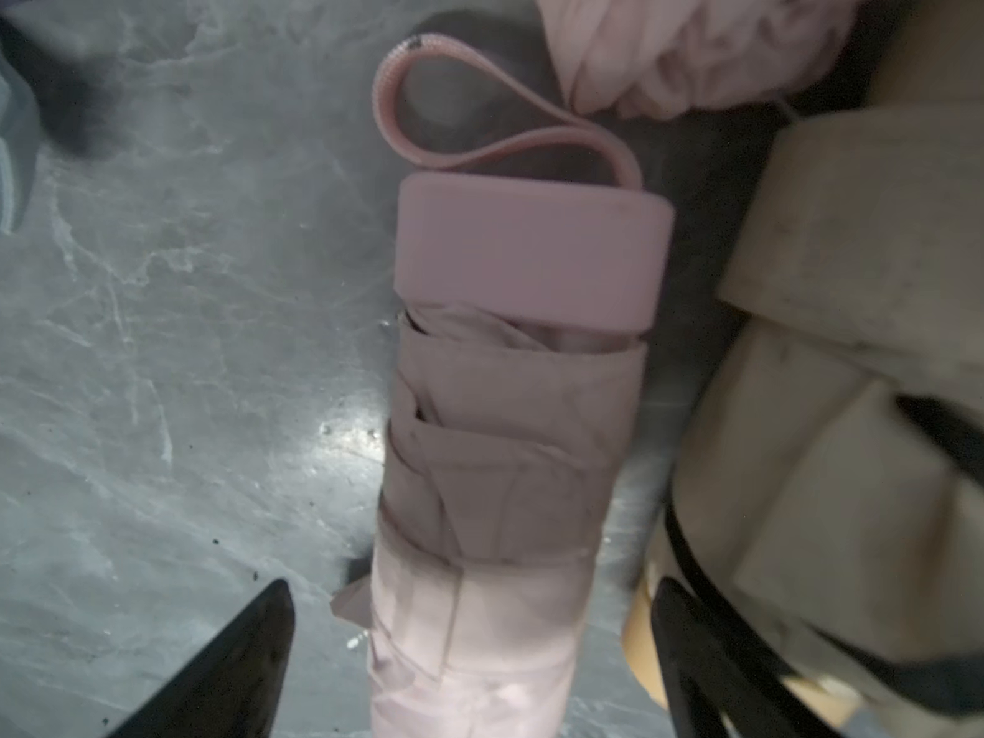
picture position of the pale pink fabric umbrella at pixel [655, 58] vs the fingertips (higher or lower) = higher
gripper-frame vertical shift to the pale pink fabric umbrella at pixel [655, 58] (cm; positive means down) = -10
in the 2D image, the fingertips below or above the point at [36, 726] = above
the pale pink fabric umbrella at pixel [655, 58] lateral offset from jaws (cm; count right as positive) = +3
